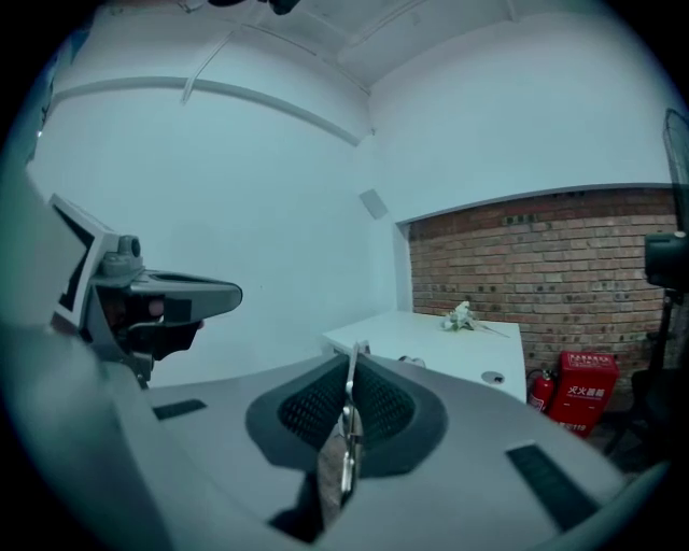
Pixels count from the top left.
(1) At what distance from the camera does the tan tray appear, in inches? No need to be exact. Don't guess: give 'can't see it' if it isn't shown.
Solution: can't see it
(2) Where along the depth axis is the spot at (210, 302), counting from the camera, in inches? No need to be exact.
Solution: ~5 inches.
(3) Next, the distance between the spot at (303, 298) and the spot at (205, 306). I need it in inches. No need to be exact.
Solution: ~28 inches.
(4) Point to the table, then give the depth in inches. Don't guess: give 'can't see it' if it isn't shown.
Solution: (431, 338), 26 inches
